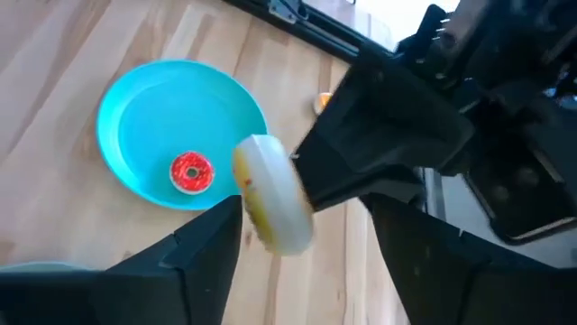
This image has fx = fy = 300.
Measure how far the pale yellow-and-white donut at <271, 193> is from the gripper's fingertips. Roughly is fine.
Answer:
around 0.02 m
